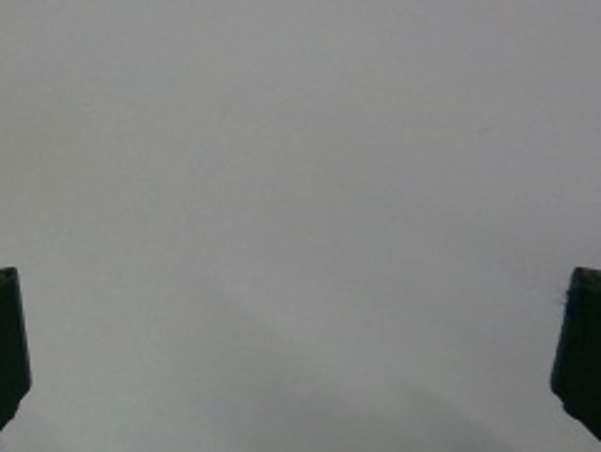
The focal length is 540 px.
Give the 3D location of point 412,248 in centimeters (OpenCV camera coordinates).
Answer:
(3.3, 0.7, 16.8)

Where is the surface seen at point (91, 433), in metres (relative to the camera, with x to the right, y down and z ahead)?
(-0.056, 0.055, 0.137)

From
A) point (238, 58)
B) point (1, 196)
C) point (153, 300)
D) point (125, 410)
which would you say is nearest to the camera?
point (125, 410)

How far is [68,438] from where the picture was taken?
13.6cm

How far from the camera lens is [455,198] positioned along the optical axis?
18.1 centimetres

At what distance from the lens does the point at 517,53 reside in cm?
23.2

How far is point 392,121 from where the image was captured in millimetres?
211

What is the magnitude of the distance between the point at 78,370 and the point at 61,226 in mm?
64

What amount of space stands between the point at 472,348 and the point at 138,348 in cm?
9.2

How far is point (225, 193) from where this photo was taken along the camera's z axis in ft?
0.635

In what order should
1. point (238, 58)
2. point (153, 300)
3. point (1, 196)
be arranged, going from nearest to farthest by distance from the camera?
point (153, 300), point (1, 196), point (238, 58)

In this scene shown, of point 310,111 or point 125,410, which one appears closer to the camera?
point 125,410

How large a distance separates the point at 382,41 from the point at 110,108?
0.126 meters

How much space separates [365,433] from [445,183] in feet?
0.294

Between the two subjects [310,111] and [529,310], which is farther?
[310,111]

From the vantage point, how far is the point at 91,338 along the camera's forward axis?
0.157 metres

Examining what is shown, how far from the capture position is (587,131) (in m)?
0.196

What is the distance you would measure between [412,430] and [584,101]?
0.141 m

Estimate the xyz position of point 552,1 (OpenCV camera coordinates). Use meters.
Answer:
(0.110, -0.099, 0.256)

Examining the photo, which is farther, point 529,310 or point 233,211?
point 233,211

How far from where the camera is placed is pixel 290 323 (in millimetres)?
155

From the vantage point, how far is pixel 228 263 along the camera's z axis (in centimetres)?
17.2

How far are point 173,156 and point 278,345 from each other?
0.319 ft
